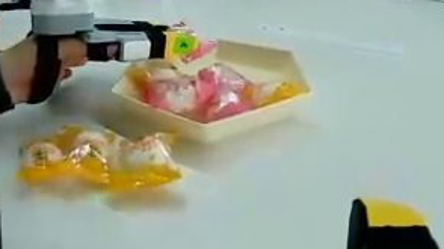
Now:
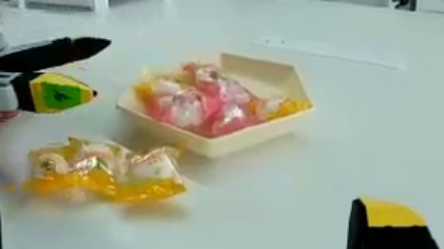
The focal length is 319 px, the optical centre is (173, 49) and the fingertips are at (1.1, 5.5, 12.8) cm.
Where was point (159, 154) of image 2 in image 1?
[153, 140]
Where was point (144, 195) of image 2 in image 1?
[138, 182]
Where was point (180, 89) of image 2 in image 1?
[175, 76]
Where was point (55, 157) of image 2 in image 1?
[47, 146]
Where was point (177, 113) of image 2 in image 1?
[171, 99]
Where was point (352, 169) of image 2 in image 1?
[350, 155]
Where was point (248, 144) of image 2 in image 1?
[244, 128]
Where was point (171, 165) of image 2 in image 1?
[165, 151]
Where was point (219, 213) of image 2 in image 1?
[215, 200]
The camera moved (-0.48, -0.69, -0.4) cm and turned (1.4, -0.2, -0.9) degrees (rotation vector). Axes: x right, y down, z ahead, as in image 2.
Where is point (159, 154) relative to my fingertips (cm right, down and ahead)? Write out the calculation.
In image 1: (153, 140)
Lens distortion: small
With the camera's turn undone = (153, 140) rotated by (-1.4, 0.2, 0.9) degrees = (152, 148)
Disparity in x = 152 − 159 = -7 px, too small to triangulate
Depth ≈ 24.4 cm
Right of the camera ≈ -1.1 cm
Down from the camera ≈ 8.3 cm
Offset = (right, down, depth) − fingertips = (-1.1, 8.3, 24.4) − (1.1, 5.5, 12.8) = (-2.2, 2.8, 11.6) cm
If I closed now, would that point be between the fingertips? no
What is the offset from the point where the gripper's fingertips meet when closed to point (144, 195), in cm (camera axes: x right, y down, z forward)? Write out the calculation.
In image 1: (138, 182)
Lens distortion: too large to triangulate
Depth ≈ 21.1 cm
Right of the camera ≈ -2.1 cm
Down from the camera ≈ 10.5 cm
Offset = (right, down, depth) − fingertips = (-2.1, 10.5, 21.1) − (1.1, 5.5, 12.8) = (-3.2, 5.0, 8.3) cm
If I closed now, would that point be between the fingertips? no
